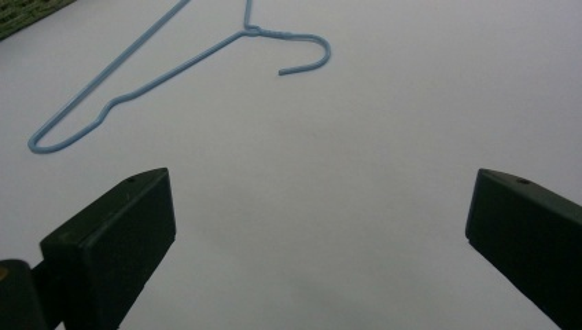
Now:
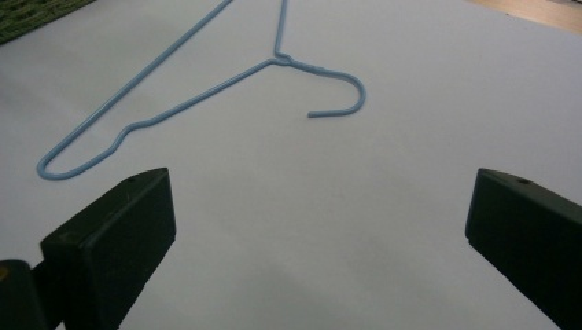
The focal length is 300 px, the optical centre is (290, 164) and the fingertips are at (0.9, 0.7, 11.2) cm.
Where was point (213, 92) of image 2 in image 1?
[190, 64]
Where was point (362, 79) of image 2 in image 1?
[327, 38]
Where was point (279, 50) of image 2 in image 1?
[248, 22]
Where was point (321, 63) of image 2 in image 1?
[288, 29]
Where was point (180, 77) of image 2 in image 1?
[158, 56]
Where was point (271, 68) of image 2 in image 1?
[242, 39]
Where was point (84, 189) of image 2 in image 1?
[72, 159]
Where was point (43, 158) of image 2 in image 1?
[33, 135]
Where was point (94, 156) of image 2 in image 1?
[81, 128]
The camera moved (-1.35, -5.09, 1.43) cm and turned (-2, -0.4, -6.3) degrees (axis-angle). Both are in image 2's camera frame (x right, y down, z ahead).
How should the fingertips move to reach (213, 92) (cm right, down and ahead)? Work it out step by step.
Same point in image 1: (190, 64)
Lens distortion: small
Corrected for the turn = (190, 64) rotated by (2, 0.4, 6.3) degrees = (203, 42)
Parallax in y = 42 − 92 = -50 px
Pixels from centre = 42 − 164 = -122 px
Depth = (focal length × move down − pixels from centre × move ahead) ÷ parallax = (300 × (-5.09) − (-122) × 1.43) ÷ (-50) = (-1527 − (-174.46)) ÷ (-50) = -1352.54 ÷ (-50) = 27.1 cm
Right of the camera = (x − centre x) × depth ÷ focal length = (213 − 290) × 27.1 ÷ 300 = -7.0 cm
Down from the camera = (y − centre y) × depth ÷ focal length = (92 − 164) × 27.1 ÷ 300 = -6.5 cm
From the fingertips = (right, down, depth) − fingertips = (-7.0, -6.5, 27.1) − (0.9, 0.7, 11.2) = (-7.9, -7.2, 15.9) cm
Between the fingers? no
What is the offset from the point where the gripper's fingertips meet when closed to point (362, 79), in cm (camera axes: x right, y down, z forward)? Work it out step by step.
Same point in image 1: (327, 38)
Lens distortion: small
Corrected for the turn = (327, 38) rotated by (2, 0.4, 6.3) degrees = (344, 30)
Parallax in y = 30 − 79 = -49 px
Pixels from centre = 30 − 164 = -134 px
Depth = (focal length × move down − pixels from centre × move ahead) ÷ parallax = (300 × (-5.09) − (-134) × 1.43) ÷ (-49) = (-1527 − (-191.62)) ÷ (-49) = -1335.38 ÷ (-49) = 27.3 cm
Right of the camera = (x − centre x) × depth ÷ focal length = (362 − 290) × 27.3 ÷ 300 = 6.6 cm
Down from the camera = (y − centre y) × depth ÷ focal length = (79 − 164) × 27.3 ÷ 300 = -7.7 cm
From the fingertips = (right, down, depth) − fingertips = (6.6, -7.7, 27.3) − (0.9, 0.7, 11.2) = (5.7, -8.4, 16.1) cm
Between the fingers? no
